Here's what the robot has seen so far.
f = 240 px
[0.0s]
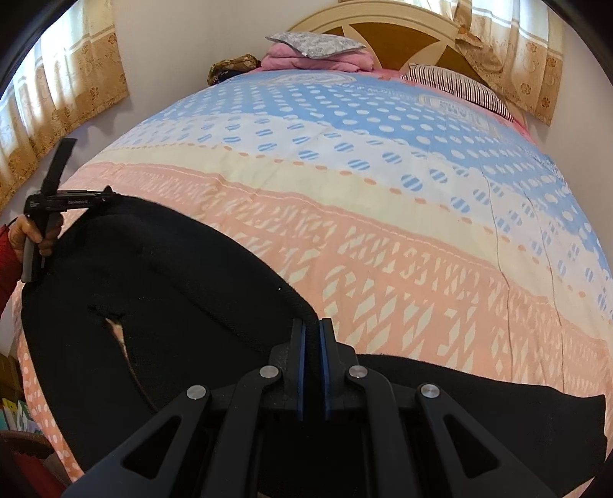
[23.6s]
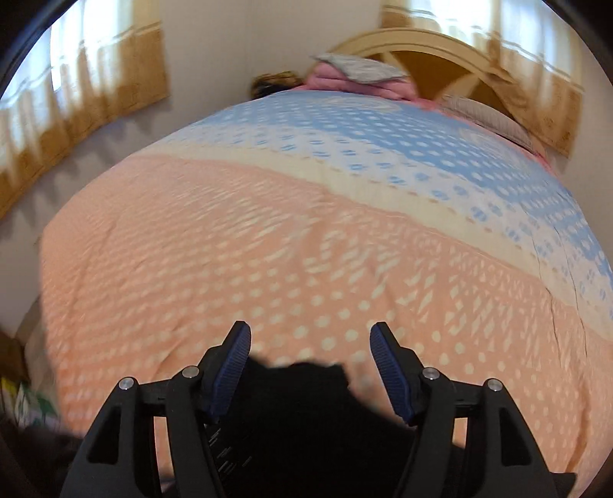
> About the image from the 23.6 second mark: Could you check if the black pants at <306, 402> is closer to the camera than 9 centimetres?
no
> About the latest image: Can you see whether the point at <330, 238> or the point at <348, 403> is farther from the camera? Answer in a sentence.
Of the two, the point at <330, 238> and the point at <348, 403>, the farther is the point at <330, 238>.
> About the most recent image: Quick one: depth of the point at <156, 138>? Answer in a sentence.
The point at <156, 138> lies at roughly 115.9 centimetres from the camera.
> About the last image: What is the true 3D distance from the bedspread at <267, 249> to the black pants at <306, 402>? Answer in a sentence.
The distance of the bedspread at <267, 249> from the black pants at <306, 402> is about 16.1 centimetres.
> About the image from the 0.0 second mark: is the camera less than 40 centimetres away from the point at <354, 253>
yes
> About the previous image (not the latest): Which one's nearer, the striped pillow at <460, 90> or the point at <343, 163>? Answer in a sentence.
In the depth comparison of the striped pillow at <460, 90> and the point at <343, 163>, the closer one is the point at <343, 163>.
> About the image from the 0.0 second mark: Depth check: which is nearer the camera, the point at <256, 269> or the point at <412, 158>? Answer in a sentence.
Between the point at <412, 158> and the point at <256, 269>, the nearer to the camera turns out to be the point at <256, 269>.
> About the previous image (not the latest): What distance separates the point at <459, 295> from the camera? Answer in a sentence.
The scene depth at the point at <459, 295> is 17.3 centimetres.
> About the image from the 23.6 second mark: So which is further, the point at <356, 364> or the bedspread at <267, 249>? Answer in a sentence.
Comparing the bedspread at <267, 249> and the point at <356, 364>, the more distant object is the bedspread at <267, 249>.
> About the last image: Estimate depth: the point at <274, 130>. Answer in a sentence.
The camera is separated from the point at <274, 130> by 50.9 centimetres.
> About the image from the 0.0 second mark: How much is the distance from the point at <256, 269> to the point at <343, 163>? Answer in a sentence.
A string stretched from the point at <256, 269> to the point at <343, 163> would measure 19.8 centimetres.
